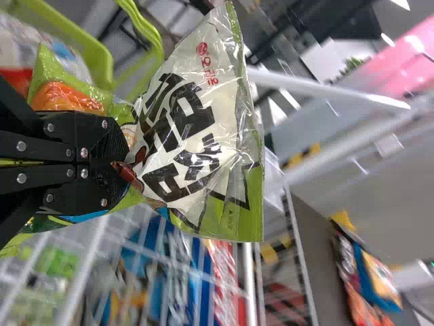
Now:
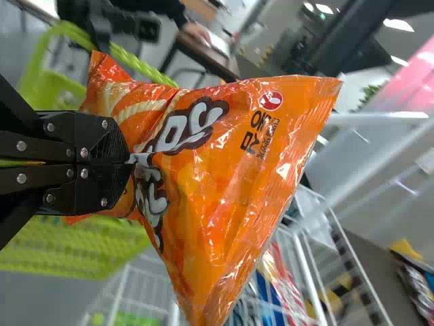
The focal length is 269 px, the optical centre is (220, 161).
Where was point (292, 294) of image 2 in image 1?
[227, 263]
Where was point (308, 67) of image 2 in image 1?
[298, 24]
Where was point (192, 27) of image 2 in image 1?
out of view
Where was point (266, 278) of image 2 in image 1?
[202, 243]
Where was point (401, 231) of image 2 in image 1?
[344, 204]
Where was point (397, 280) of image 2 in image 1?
[328, 247]
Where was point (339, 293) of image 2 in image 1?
[277, 250]
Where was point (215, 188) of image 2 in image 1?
hidden
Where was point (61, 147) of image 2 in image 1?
on the gripper
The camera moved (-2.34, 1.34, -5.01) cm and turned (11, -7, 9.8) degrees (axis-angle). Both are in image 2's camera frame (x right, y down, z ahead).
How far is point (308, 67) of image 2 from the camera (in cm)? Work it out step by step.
In image 1: (298, 24)
Lens distortion: small
Corrected for the turn = (298, 24) rotated by (-11, 7, -9.8) degrees = (308, 67)
Disparity in x = 308 - 308 = 0 px, too small to triangulate
Depth by eye ≈ 181.5 cm
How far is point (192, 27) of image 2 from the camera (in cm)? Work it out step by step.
In image 1: out of view, so can't triangulate
Depth by eye ≈ 131.8 cm
